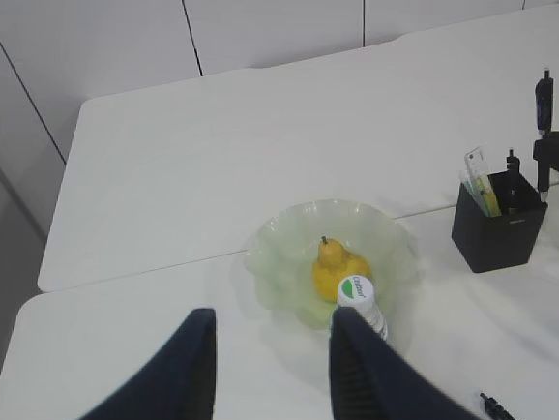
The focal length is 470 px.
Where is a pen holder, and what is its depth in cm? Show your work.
Pixel: (496, 242)
Edges: (490, 270), (507, 175)
Span in the image = √((507 − 490)² + (270 − 175)²) = 97 px
Real span ≈ 12.4 cm
Depth = focal length × real span / span in the image = 470 × 12.4 / 97 = 60.1 cm
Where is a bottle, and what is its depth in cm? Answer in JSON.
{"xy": [356, 290], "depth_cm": 41.3}
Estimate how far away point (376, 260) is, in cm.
64.3
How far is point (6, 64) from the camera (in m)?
1.07
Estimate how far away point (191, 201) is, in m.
0.82
